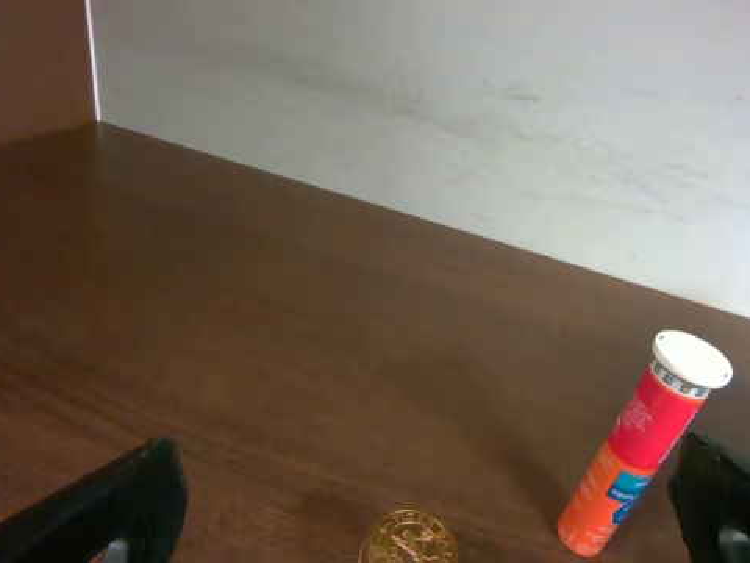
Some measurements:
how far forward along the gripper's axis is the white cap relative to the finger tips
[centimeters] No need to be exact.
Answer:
11 cm
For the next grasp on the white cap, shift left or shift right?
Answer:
Right
